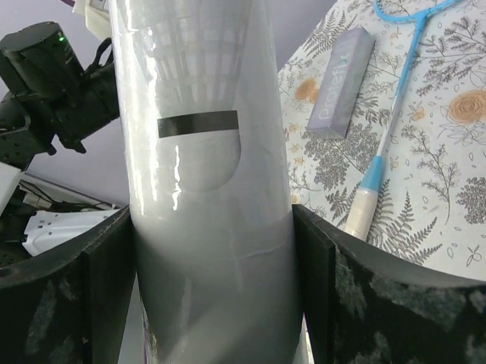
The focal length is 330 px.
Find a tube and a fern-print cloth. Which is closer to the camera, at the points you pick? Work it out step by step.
Tube: pixel (211, 208), depth ~ 10.3 cm
Fern-print cloth: pixel (430, 216), depth ~ 33.4 cm
Depths: 10.3 < 33.4
Answer: tube
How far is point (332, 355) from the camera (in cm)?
9.1
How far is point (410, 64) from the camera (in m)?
0.422
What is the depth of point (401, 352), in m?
0.060
